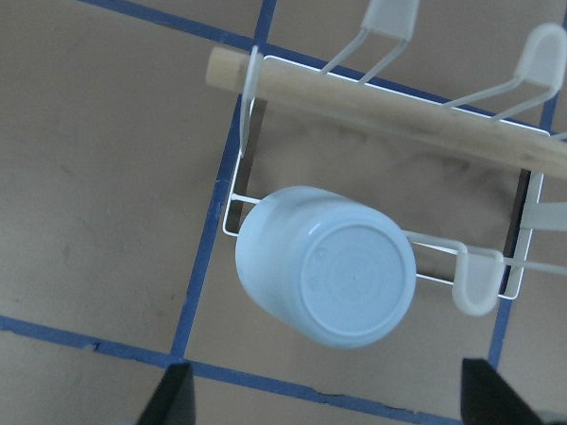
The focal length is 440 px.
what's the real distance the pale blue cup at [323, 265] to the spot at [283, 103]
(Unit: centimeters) Approx. 6.2 centimeters
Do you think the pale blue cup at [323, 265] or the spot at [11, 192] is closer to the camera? The pale blue cup at [323, 265]
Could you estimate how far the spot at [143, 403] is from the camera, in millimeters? Approx. 317 millimeters
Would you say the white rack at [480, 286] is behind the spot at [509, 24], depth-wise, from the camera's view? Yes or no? No
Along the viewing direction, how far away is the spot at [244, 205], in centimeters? Approx. 32.3 centimeters
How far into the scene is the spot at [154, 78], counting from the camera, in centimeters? Approx. 31.9 centimeters
